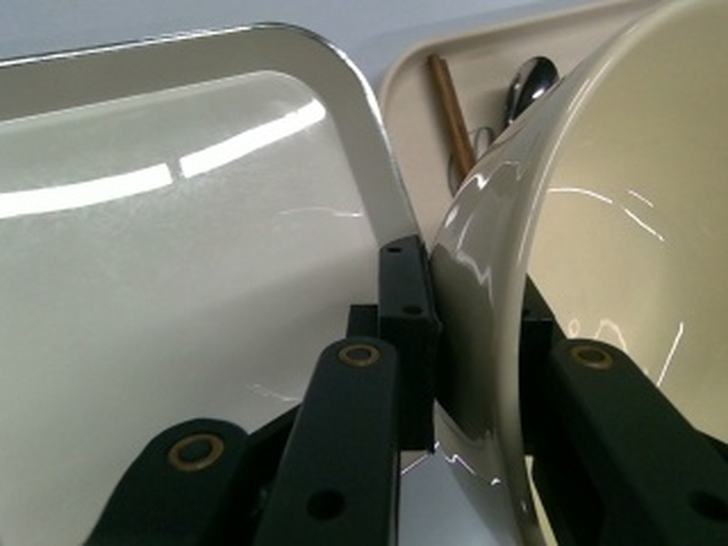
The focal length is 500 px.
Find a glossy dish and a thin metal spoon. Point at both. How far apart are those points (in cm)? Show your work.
Glossy dish: at (669, 192), depth ≈ 11.7 cm
Thin metal spoon: at (535, 78), depth ≈ 19.3 cm
Offset in the image plane ≈ 5.8 cm
Depth offset = 19.3 - 11.7 = 7.6 cm
Total distance = sqrt(offset in the image plane^2 + depth offset^2) = sqrt(5.8^2 + 7.6^2) = 9.6 cm
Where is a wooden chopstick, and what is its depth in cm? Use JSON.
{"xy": [451, 119], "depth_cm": 19.3}
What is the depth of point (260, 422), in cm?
16.1
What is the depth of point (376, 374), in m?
0.065
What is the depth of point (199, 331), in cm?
15.5
